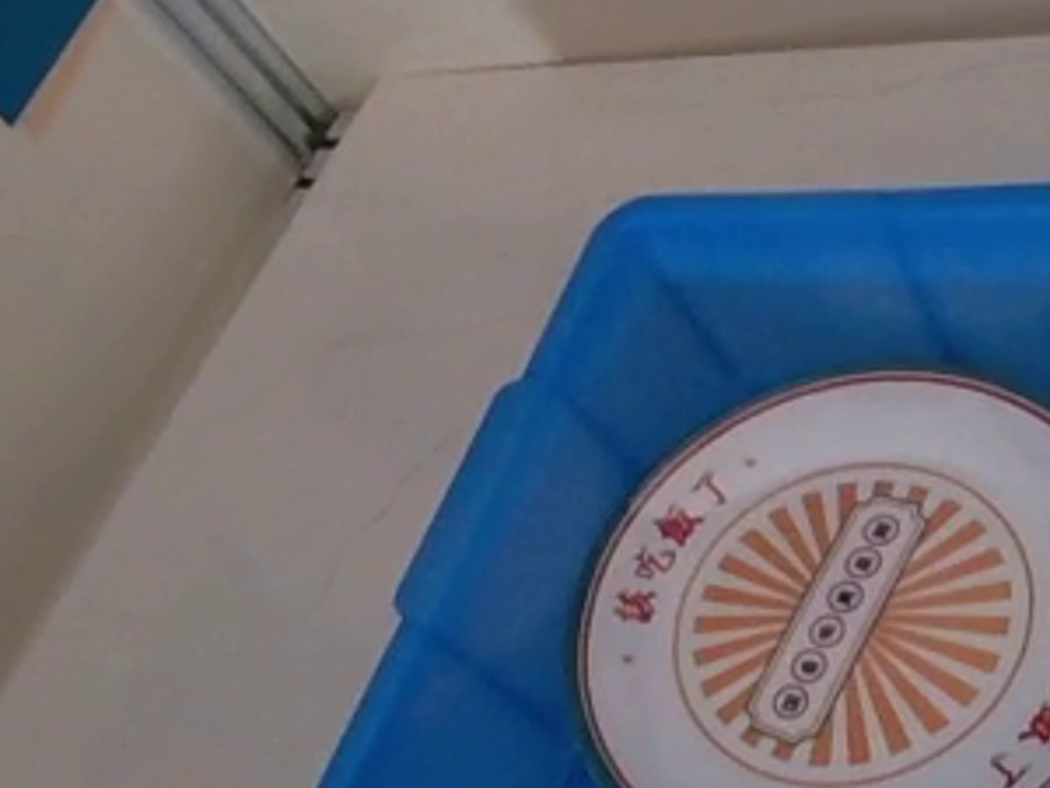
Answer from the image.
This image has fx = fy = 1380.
Question: To centre the orange sunburst in the shot, which way should the camera pan, left or right?
Answer: right

Question: If the left and right halves of the photo were swapped, would the orange sunburst end up in the left half?
Answer: yes

